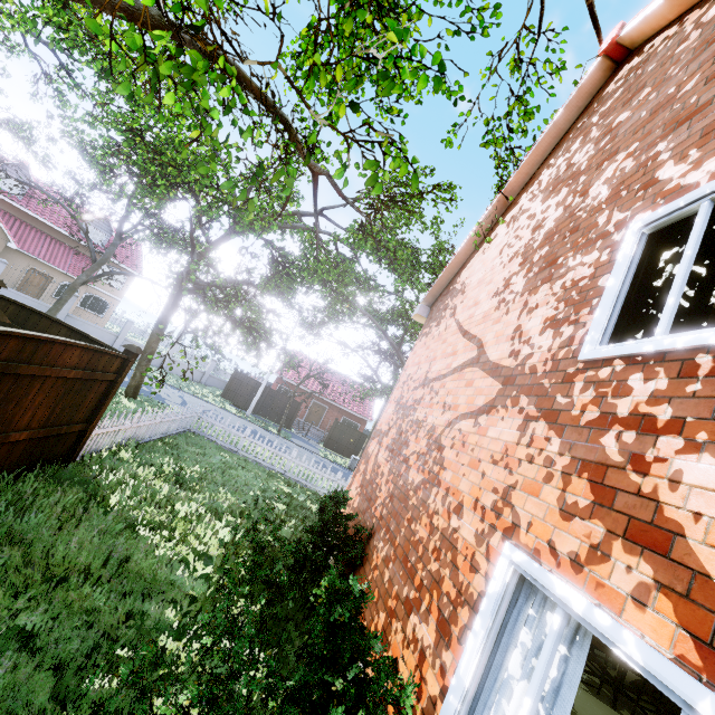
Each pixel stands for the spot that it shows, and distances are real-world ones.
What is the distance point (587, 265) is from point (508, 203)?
4383 millimetres

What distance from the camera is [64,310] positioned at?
23.2 m

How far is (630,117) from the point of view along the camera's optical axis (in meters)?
4.29

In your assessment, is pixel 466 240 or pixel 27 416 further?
pixel 466 240

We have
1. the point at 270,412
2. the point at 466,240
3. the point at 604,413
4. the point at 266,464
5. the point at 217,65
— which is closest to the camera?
the point at 604,413

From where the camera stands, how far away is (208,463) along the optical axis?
10.7 meters

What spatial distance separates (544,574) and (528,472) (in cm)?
83

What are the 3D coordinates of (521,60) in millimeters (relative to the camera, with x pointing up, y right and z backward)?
(5801, 3201, -6992)

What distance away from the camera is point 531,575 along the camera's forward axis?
247cm

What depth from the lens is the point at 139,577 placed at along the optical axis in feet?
15.5

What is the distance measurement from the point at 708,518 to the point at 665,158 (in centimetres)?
328

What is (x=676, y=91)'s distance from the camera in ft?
12.0

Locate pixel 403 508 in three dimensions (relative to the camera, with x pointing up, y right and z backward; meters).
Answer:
(-2.14, 0.65, -5.04)

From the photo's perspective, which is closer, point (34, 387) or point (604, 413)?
point (604, 413)

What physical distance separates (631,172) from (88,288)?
39580mm

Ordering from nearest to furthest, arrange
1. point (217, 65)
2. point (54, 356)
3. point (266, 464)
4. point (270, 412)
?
point (217, 65) → point (54, 356) → point (266, 464) → point (270, 412)

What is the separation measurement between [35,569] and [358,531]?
3.97 metres

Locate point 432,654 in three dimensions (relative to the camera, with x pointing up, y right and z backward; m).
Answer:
(-2.51, 0.64, -3.02)

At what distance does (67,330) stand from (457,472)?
7479mm

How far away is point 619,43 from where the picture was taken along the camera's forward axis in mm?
5199

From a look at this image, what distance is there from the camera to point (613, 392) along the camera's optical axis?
2.55 meters

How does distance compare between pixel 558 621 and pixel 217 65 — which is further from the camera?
pixel 217 65

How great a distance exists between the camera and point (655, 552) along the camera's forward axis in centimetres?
182
